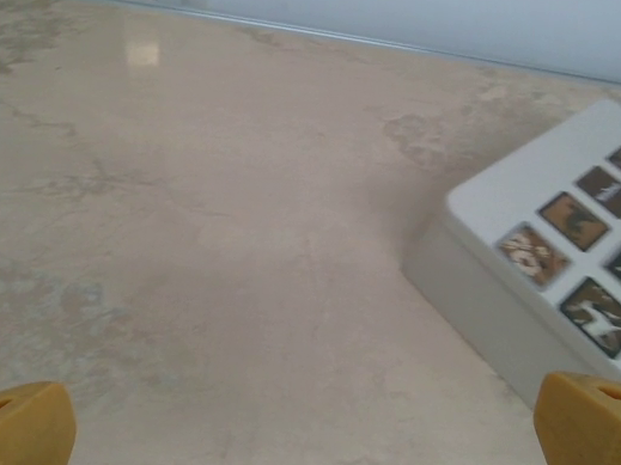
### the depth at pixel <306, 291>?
About 13.3 inches from the camera.

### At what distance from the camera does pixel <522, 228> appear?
11.7 inches or so.

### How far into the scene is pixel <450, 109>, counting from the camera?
Around 19.9 inches.

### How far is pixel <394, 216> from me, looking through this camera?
Looks like 15.6 inches.

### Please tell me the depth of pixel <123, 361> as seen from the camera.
Roughly 11.0 inches.

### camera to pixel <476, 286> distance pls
Somewhere near 12.1 inches.

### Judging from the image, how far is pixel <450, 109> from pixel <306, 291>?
It's about 11.3 inches.

